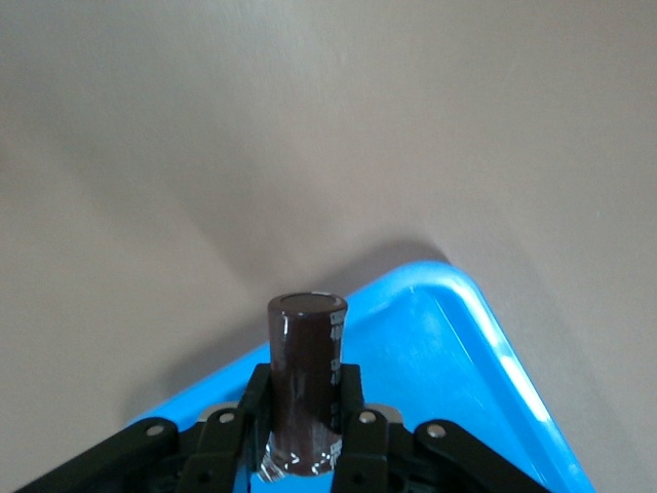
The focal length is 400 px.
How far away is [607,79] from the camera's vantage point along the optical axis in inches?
9.40

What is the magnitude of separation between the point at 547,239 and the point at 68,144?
12.50 inches

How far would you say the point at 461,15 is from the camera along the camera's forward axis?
23.6 cm

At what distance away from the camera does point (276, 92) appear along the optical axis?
0.247 meters

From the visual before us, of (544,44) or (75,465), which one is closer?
(75,465)

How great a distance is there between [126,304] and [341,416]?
204 millimetres

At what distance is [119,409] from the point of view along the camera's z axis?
0.287 meters

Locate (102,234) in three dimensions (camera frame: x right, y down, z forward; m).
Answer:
(-0.155, -0.011, 0.266)

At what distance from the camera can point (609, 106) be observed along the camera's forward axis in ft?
0.791

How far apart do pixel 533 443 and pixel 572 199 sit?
0.160m

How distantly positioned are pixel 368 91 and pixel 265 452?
0.204m

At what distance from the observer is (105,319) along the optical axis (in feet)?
0.906

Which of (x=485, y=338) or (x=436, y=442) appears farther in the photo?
(x=485, y=338)

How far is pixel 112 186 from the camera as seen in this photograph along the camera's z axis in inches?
10.25

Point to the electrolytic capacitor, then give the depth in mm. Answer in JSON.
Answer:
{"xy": [307, 381], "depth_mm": 133}

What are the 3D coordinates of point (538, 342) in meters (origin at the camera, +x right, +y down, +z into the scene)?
(0.140, 0.062, 0.267)

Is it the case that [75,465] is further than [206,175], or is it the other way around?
[206,175]

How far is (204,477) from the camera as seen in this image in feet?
0.281
